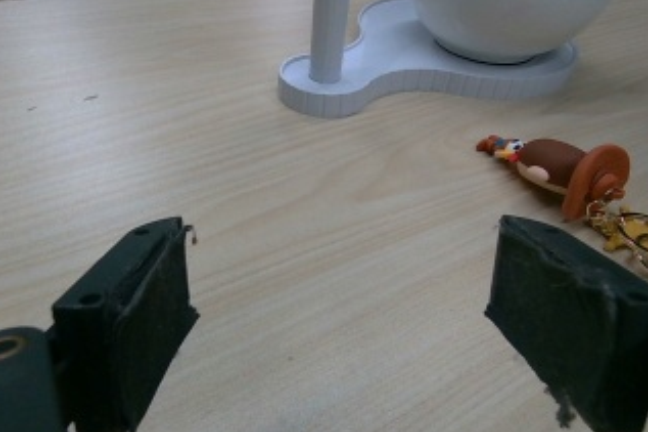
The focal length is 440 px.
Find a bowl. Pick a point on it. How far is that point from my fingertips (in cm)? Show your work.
Where the fingertips would meet: at (346, 236), depth ≈ 11.2 cm
Bowl: at (507, 5), depth ≈ 25.2 cm
Ahead = object depth − fingertip depth = 25.2 − 11.2 = 14.0 cm
Right of the fingertips ≈ 10.6 cm
Down from the fingertips ≈ -12.4 cm
Distance = √(ahead² + right² + down²) = √(14.0² + 10.6² + (-12.4)²) = 21.5 cm
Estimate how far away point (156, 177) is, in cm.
21.5
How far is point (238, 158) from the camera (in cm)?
22.9
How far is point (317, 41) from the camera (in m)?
0.257
